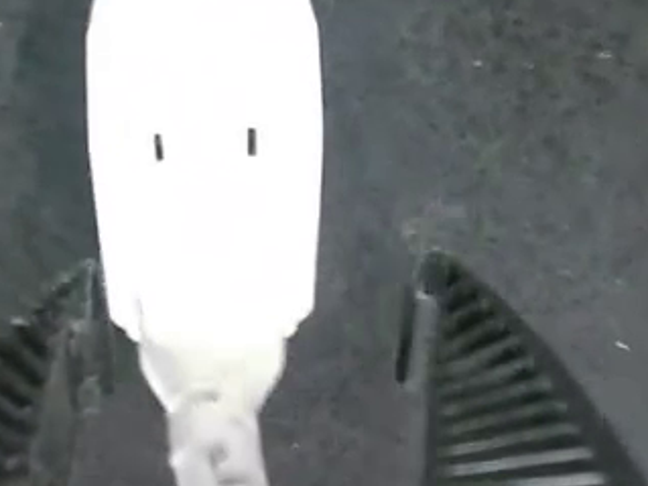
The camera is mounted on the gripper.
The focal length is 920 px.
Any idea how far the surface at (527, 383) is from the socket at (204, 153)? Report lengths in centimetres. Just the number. 5
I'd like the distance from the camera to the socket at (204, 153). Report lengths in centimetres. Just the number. 12
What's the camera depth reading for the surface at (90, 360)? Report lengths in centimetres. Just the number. 12
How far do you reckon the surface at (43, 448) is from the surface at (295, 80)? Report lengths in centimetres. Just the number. 5
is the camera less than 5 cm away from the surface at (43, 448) no
